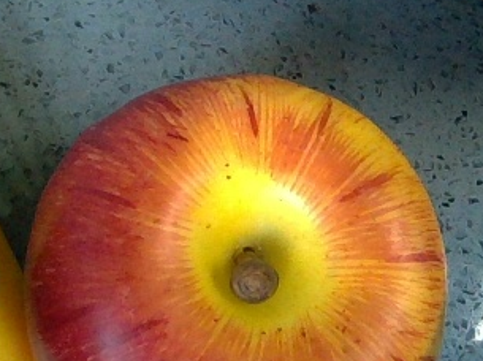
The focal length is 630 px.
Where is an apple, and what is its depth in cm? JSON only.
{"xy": [236, 255], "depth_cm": 10.1}
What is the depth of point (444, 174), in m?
0.18
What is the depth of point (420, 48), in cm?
18.8
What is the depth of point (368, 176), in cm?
10.0
